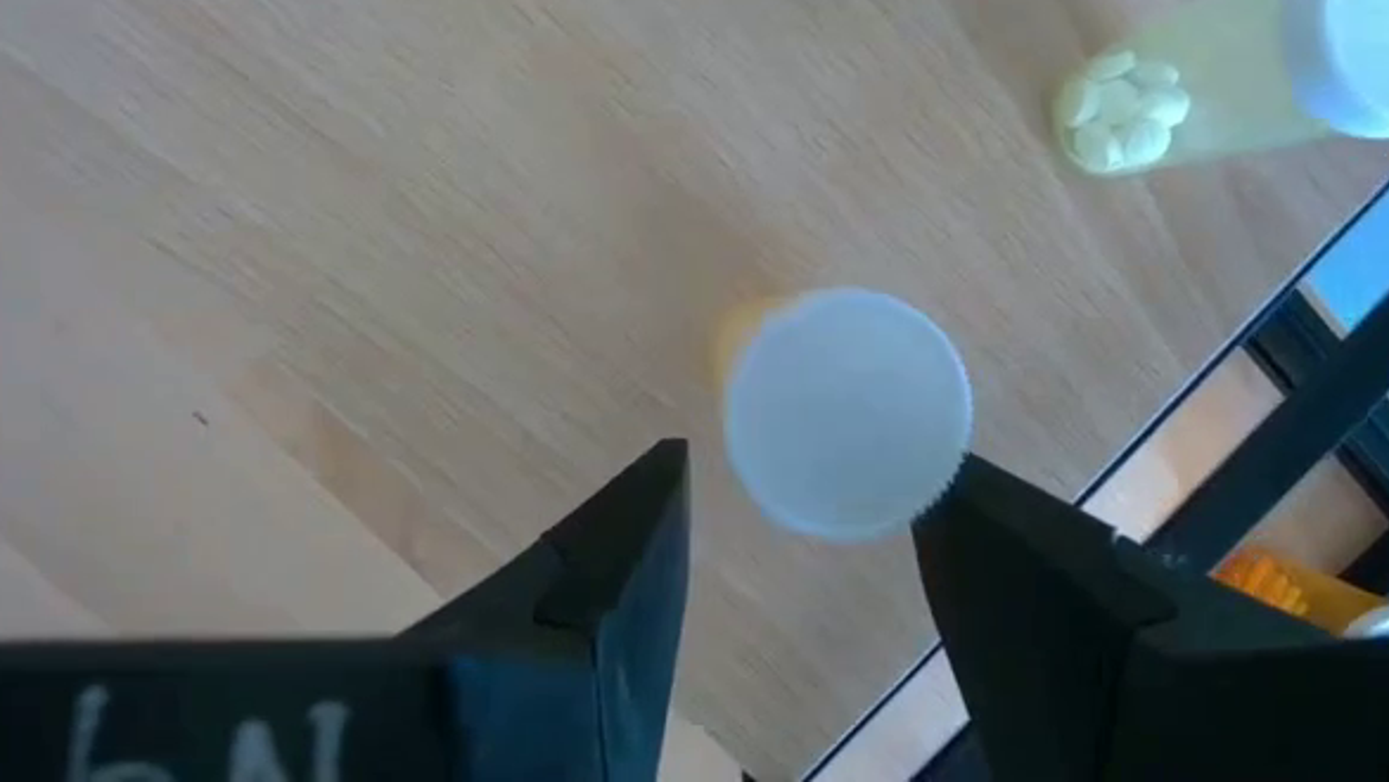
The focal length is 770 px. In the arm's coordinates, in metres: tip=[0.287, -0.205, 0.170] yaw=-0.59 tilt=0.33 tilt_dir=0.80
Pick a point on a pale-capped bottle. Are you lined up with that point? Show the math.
Pale-capped bottle: pixel (847, 411)
Where the gripper would land: (790, 483)
Gap right in the image ≈ 0.000 m
Gap up in the image ≈ 0.014 m
Image right, in the arm's axes = (cos(yaw), sin(yaw)) = (cos(-0.59), sin(-0.59)) = (0.831, -0.556)
Image up, in the arm's axes = (-sin(yaw), cos(yaw)) = (0.556, 0.831)
Move = gap right × image right + gap up × image up = 0.000 × (0.831, -0.556) + 0.014 × (0.556, 0.831) = (0.008, 0.012) m
Goal = tip + move = (0.287, -0.205) + (0.008, 0.012) = (0.295, -0.193) m
Distance to move = √(0.008² + 0.012²) = 0.014 m
Lined up (within 0.02 m)? 0.014 < 0.02, so yes
